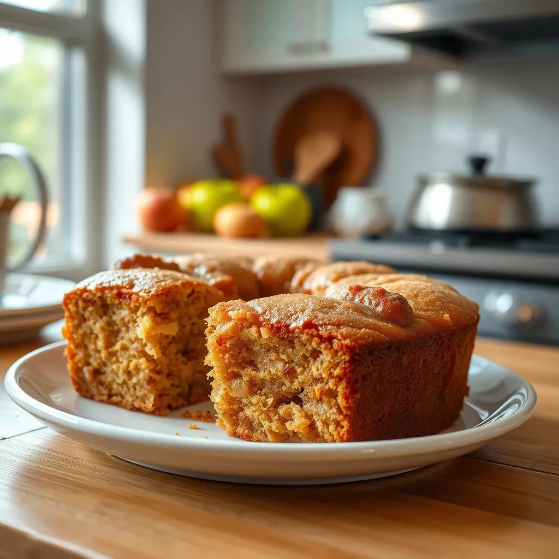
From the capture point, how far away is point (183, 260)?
1.08m

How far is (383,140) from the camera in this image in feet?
9.88

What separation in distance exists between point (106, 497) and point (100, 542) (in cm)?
9

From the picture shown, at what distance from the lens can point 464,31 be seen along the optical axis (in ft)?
7.94

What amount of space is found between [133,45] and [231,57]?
44cm

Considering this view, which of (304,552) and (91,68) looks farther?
(91,68)

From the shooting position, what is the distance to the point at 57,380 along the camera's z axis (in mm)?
949

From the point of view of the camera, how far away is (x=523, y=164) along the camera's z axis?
9.00 ft

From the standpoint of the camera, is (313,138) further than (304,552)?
Yes

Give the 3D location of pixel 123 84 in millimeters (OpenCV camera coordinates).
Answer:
(-613, -768, 2809)

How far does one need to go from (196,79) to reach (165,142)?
31 centimetres

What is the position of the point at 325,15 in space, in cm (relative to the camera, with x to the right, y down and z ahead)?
(17, -99, 269)

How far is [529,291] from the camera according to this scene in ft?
6.49

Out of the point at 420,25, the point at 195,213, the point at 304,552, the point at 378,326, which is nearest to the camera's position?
the point at 304,552

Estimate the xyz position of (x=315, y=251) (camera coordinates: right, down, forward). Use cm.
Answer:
(12, -9, 236)

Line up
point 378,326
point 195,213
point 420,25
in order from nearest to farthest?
point 378,326 < point 420,25 < point 195,213

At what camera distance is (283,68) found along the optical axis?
9.36 ft

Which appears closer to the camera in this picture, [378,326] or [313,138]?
[378,326]

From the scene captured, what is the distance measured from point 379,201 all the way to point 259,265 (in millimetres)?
1662

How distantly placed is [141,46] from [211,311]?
7.26ft

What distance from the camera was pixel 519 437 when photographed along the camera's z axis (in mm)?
792

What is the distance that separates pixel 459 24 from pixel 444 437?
1.97 m

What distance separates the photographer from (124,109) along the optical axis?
2.81 m
